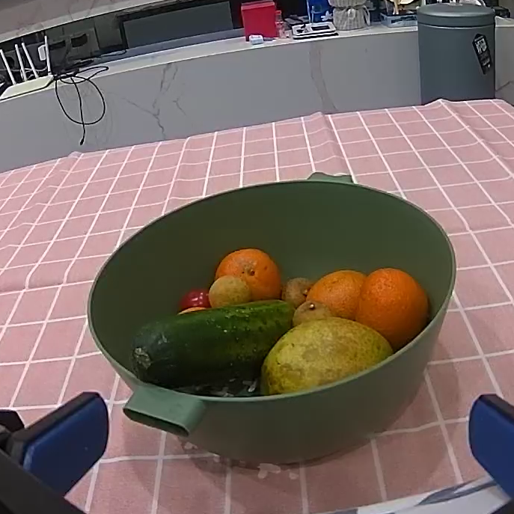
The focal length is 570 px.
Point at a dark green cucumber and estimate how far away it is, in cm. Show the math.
Pixel: (217, 338)
Edge pixels: (130, 360), (281, 335)
Size in the image = √((281 − 130)² + (360 − 335)²) = 153 px
Physical size ≈ 8.0 cm
Depth = focal length × physical size / size in the image = 570 × 8.0 / 153 = 29.8 cm
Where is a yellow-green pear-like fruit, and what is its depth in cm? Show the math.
Pixel: (320, 356)
Edge pixels: (261, 370), (379, 333)
Size in the image = √((379 − 261)² + (370 − 333)²) = 124 px
Physical size ≈ 6.2 cm
Depth = focal length × physical size / size in the image = 570 × 6.2 / 124 = 28.5 cm
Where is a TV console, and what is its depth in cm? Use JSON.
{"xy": [148, 91], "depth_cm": 178.0}
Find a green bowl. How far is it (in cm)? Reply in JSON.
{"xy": [351, 210], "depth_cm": 37.1}
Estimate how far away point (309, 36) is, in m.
1.763
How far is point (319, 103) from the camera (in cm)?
183.9
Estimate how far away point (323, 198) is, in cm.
37.9
